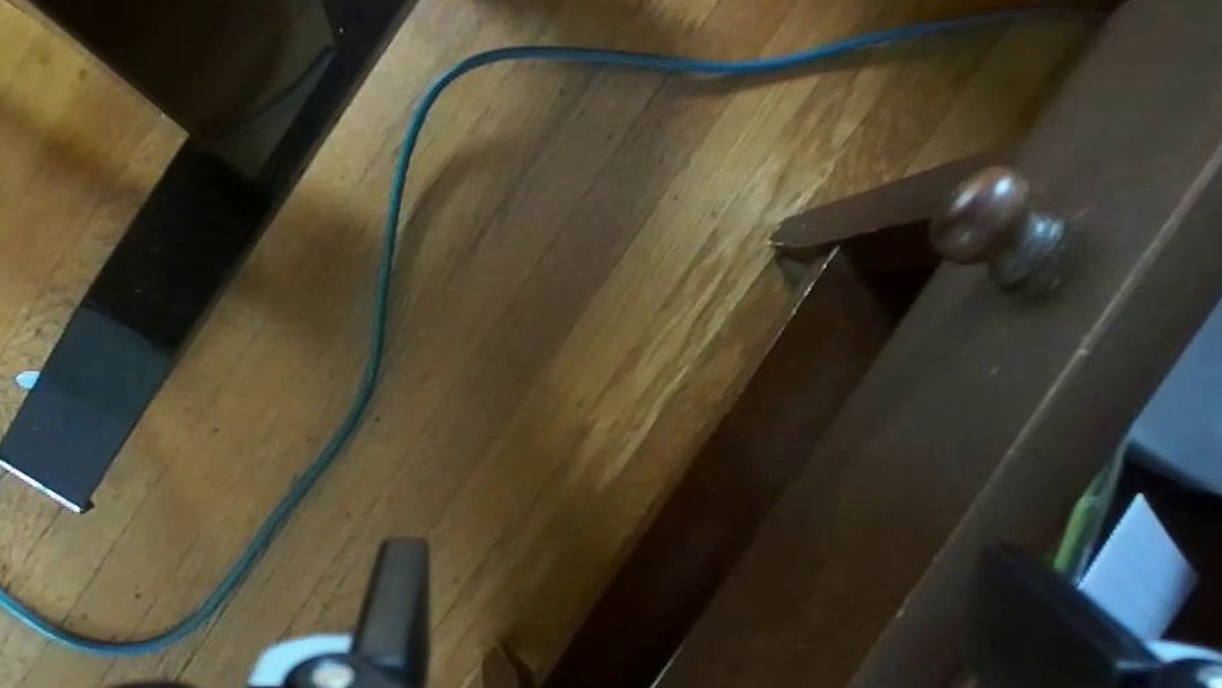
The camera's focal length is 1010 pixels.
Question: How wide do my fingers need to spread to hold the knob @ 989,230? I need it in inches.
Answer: 1.2

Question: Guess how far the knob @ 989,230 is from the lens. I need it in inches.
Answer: 10.1

